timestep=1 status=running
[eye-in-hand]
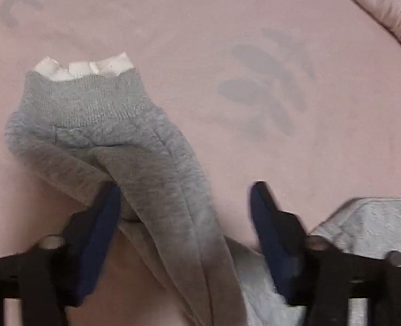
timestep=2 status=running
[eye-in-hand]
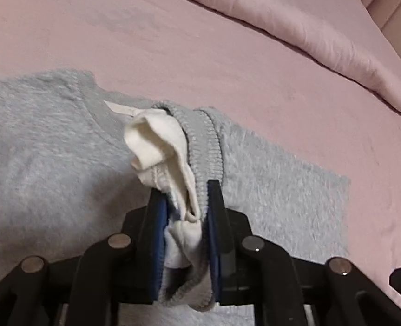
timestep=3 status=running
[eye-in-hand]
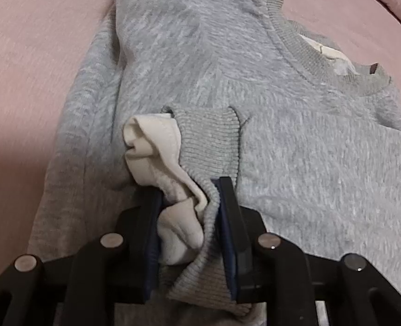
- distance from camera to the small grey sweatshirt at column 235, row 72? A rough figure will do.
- 16 centimetres
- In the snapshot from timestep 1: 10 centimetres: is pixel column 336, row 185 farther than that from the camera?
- yes
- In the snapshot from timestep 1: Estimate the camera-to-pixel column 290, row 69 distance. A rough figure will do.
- 26 centimetres
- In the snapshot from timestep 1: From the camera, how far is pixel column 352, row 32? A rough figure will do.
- 32 centimetres
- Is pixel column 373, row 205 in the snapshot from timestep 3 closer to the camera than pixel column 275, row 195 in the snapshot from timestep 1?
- yes
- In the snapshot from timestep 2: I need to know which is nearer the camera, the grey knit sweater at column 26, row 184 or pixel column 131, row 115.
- the grey knit sweater at column 26, row 184
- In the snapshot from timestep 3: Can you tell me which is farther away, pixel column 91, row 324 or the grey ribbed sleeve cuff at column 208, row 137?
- the grey ribbed sleeve cuff at column 208, row 137
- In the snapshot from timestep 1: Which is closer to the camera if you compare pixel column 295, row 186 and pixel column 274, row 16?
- pixel column 295, row 186
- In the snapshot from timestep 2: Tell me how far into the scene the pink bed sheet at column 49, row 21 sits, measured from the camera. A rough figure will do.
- 28 centimetres
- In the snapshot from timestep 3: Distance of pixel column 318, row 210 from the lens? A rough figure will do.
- 14 centimetres
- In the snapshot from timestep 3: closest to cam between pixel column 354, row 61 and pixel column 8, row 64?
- pixel column 8, row 64
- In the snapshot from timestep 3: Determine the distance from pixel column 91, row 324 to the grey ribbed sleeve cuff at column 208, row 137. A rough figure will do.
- 9 centimetres
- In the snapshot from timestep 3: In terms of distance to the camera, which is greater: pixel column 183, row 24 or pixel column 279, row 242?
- pixel column 183, row 24
